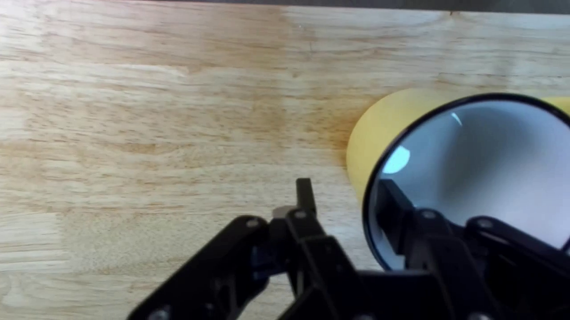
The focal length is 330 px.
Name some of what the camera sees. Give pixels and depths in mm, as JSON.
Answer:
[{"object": "cup", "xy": [378, 128], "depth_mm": 160}]

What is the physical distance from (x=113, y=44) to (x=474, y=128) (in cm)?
22.8

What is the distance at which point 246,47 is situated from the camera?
201 mm

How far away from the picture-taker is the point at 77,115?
21.1 cm

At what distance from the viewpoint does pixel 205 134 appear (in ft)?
0.710

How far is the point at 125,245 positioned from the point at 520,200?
0.827 feet

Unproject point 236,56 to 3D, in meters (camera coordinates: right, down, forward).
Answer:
(-0.031, -0.065, 0.203)

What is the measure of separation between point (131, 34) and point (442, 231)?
199 millimetres

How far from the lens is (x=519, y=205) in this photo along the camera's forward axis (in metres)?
0.170

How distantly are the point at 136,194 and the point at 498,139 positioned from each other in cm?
23.2

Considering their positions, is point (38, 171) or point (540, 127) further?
point (38, 171)

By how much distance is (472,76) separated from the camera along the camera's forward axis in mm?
208

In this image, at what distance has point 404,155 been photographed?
0.217 m

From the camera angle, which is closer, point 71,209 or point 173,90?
point 173,90

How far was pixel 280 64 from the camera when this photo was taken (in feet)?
0.671

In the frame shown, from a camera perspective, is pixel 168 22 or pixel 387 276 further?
pixel 168 22

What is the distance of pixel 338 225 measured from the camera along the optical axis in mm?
237

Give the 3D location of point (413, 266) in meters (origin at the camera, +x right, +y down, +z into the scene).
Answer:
(0.046, 0.039, 0.120)
